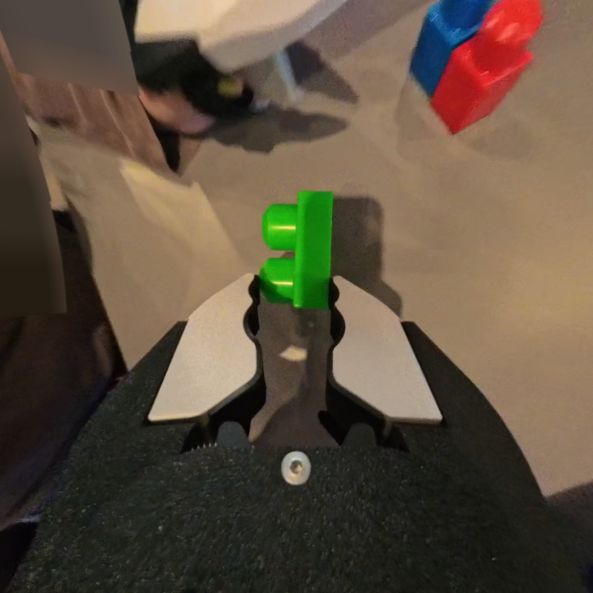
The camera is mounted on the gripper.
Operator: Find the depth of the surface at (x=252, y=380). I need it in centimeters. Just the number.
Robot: 7.0
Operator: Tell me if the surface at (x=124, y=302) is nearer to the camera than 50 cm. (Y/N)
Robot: Y
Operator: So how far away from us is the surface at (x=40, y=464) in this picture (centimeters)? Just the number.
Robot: 20.8
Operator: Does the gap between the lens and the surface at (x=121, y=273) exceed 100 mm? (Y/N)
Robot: Y
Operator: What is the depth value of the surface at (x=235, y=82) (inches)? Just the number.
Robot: 4.9
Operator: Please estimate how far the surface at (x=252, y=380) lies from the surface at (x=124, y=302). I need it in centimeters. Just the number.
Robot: 19.1
